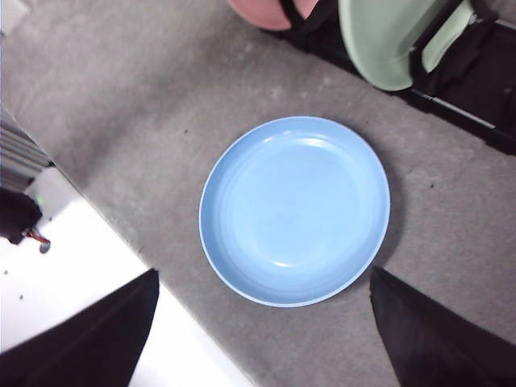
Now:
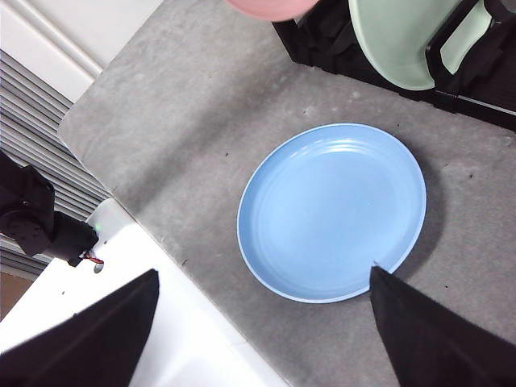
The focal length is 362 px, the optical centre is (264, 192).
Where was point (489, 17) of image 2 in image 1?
[469, 16]
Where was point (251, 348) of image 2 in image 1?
[212, 341]
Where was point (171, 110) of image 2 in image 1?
[120, 69]
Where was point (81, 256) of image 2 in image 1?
[24, 234]
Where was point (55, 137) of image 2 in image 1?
out of view
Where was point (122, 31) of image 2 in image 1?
out of view
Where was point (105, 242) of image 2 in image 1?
[50, 219]
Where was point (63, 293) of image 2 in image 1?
[6, 272]
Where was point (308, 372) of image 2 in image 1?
[267, 367]
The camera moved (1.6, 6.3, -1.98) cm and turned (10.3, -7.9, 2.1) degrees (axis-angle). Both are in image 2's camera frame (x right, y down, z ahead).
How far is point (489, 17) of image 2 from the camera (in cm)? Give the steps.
Same point in image 1: (469, 16)
Lens distortion: small
Corrected for the turn = (469, 16) rotated by (-10.3, 7.9, -2.1) degrees = (517, 71)
Disparity in y = 71 − 17 = 54 px
Pixels from centre = 71 − 192 = -121 px
Depth = (focal length × move down − pixels from centre × move ahead) ÷ disparity = (362 × 6.3 − (-121) × (-1.98)) ÷ 54 = (2280.6 − 239.58) ÷ 54 = 2041.02 ÷ 54 = 37.8 cm
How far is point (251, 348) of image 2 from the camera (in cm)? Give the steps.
Same point in image 1: (212, 341)
Lens distortion: small
Corrected for the turn = (212, 341) rotated by (-10.3, 7.9, -2.1) degrees = (267, 423)
Disparity in y = 423 − 348 = 75 px
Pixels from centre = 423 − 192 = 231 px
Depth = (focal length × move down − pixels from centre × move ahead) ÷ disparity = (362 × 6.3 − 231 × (-1.98)) ÷ 75 = (2280.6 − (-457.38)) ÷ 75 = 2737.98 ÷ 75 = 36.5 cm
